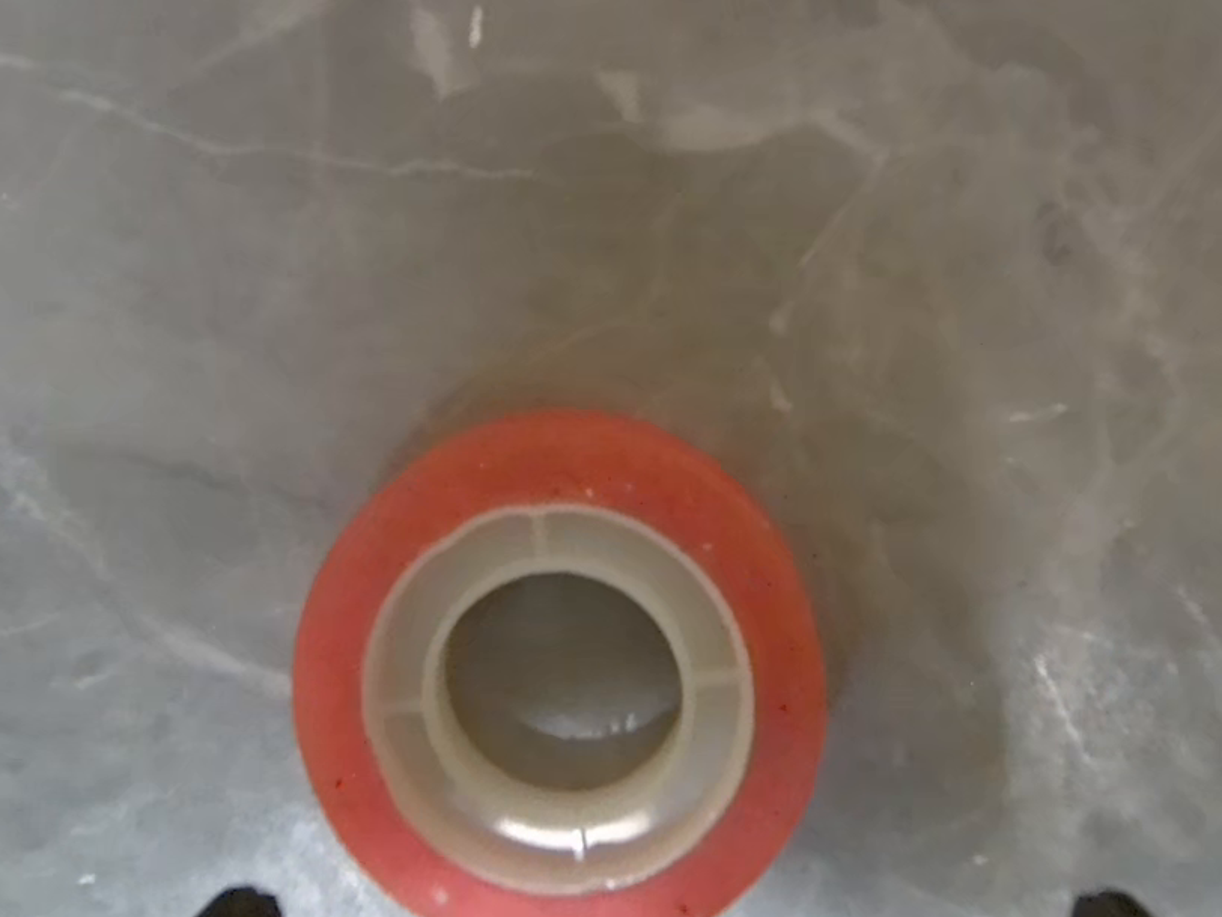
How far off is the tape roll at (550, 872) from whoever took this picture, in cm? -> The depth is 10.9 cm.
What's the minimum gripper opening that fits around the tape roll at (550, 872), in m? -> It measures about 0.056 m.
